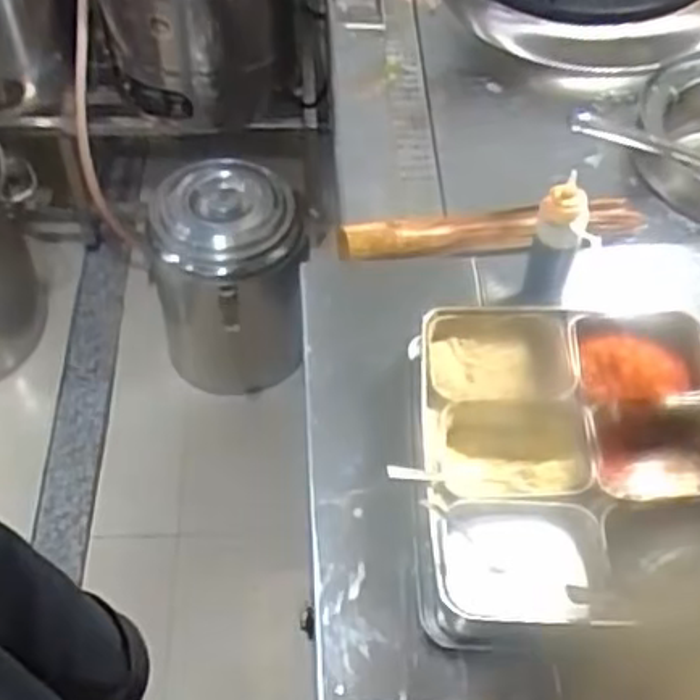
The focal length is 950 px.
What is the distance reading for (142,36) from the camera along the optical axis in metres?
1.583

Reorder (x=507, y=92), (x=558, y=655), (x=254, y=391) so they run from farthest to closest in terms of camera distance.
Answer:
(x=254, y=391) → (x=507, y=92) → (x=558, y=655)

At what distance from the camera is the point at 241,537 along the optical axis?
162.2 centimetres

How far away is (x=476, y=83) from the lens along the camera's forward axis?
1306mm

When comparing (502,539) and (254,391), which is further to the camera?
(254,391)

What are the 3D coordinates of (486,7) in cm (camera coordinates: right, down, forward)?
(18.9, -47.5, 131.7)

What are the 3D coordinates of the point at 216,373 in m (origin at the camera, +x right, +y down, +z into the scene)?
(-0.245, 0.043, 1.750)

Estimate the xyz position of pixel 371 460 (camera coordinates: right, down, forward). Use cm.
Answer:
(2.0, 10.3, 87.9)

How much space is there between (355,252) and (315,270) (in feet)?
0.159

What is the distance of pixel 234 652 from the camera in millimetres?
1595

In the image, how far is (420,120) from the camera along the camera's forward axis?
50.30 inches

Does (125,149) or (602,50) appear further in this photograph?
(125,149)

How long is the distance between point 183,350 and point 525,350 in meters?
0.942

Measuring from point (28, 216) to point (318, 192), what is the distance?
59.3 cm

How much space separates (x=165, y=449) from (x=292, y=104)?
2.182 ft

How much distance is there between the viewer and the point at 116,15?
5.236ft

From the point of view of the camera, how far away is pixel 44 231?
1.902m

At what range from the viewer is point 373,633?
0.784 m

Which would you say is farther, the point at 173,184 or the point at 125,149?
the point at 125,149

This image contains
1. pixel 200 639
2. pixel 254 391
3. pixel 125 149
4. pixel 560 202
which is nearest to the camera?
pixel 560 202

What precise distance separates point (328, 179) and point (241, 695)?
3.518 ft

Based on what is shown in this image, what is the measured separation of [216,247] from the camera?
153.7cm

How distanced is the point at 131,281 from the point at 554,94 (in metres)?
0.965
